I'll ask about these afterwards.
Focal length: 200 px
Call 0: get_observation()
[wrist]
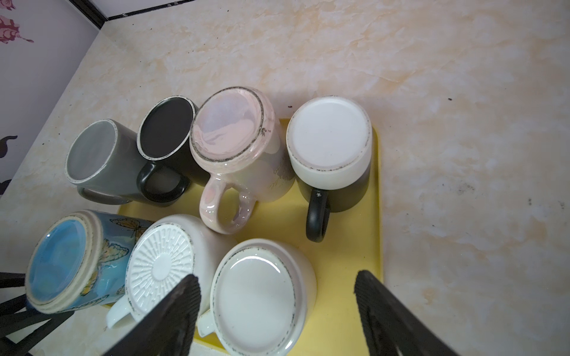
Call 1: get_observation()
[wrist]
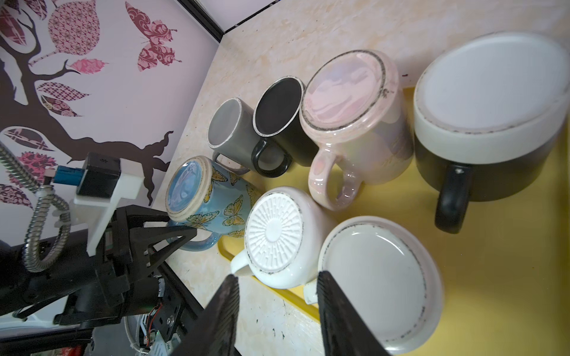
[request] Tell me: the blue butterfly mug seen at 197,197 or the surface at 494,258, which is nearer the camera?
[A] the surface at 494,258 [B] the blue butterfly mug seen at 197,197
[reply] A
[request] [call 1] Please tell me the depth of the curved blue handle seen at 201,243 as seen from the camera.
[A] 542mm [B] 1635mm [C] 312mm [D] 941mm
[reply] C
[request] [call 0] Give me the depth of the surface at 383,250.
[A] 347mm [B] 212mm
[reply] B
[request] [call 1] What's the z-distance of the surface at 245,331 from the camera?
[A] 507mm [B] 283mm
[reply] B
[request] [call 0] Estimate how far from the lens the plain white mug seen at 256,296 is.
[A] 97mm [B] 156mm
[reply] B
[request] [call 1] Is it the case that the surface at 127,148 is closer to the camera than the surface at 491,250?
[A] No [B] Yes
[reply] A
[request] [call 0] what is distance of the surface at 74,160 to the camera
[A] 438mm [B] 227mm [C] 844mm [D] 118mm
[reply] B
